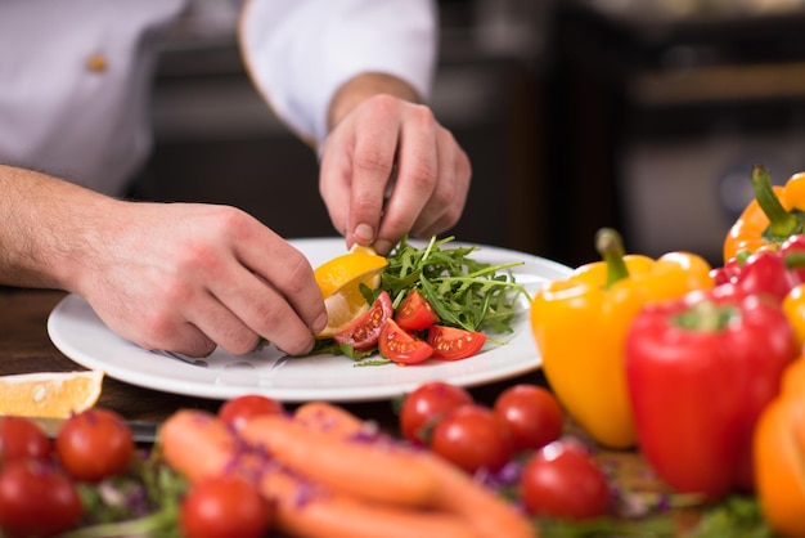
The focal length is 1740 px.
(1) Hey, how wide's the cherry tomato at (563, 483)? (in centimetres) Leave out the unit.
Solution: 3
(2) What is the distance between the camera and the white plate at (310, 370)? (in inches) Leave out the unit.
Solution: 38
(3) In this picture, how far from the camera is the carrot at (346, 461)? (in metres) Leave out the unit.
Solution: 0.73
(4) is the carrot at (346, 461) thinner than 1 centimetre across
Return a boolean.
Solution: false
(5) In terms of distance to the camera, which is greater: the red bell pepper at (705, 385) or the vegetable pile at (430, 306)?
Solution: vegetable pile
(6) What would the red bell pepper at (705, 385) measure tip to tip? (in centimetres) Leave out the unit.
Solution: 9
